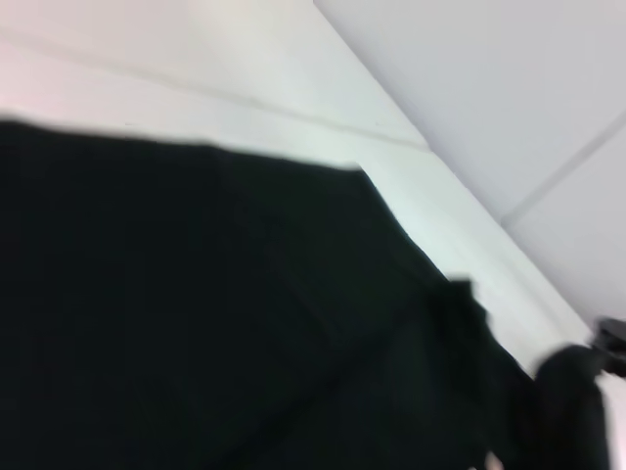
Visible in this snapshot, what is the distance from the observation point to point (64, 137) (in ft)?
1.20

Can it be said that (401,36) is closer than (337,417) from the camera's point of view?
No

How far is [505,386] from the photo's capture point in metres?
0.49

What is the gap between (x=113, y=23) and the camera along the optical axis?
20.13 inches

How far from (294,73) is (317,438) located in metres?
0.53

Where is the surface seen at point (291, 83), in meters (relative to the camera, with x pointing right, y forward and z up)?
(-0.017, 0.718, 0.186)

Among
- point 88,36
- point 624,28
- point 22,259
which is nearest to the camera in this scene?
point 22,259

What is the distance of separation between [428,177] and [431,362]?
42.2 cm

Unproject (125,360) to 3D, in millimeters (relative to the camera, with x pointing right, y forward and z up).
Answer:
(-84, 280, -57)

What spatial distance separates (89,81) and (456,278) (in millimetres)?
412

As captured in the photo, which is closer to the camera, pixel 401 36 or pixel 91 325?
pixel 91 325

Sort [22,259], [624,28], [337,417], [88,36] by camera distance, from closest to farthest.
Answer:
1. [22,259]
2. [337,417]
3. [88,36]
4. [624,28]

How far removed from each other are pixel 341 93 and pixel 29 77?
50.9cm

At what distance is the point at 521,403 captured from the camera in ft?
1.59

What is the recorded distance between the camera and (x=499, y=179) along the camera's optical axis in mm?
940

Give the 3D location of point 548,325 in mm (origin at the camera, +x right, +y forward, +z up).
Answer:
(299, 743, -109)

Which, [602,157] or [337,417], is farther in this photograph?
[602,157]

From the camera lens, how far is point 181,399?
0.945 ft

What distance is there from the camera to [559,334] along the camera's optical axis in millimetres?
752

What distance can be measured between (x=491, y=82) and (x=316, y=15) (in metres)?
0.33

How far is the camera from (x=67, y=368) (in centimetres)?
25.8

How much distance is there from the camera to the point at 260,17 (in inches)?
31.99

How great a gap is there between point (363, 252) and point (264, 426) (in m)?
0.24
